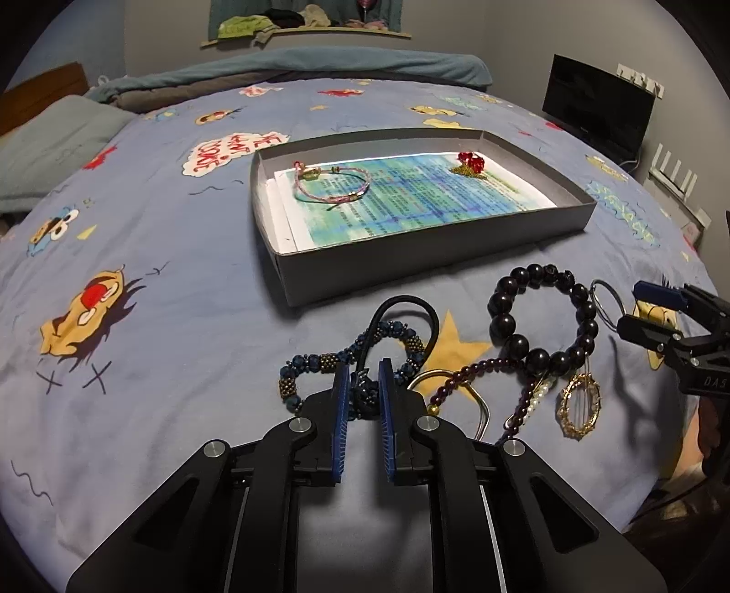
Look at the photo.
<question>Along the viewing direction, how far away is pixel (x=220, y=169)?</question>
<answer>Roughly 0.271 m.</answer>
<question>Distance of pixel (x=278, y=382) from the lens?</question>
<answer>Roughly 0.122 m.</answer>
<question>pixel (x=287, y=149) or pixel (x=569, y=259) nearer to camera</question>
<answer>Pixel (x=569, y=259).</answer>
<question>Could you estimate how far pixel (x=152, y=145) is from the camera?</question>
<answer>Roughly 0.367 m.</answer>
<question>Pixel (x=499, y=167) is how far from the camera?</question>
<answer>Roughly 0.297 m.</answer>
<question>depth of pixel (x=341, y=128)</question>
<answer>Roughly 0.366 m.</answer>
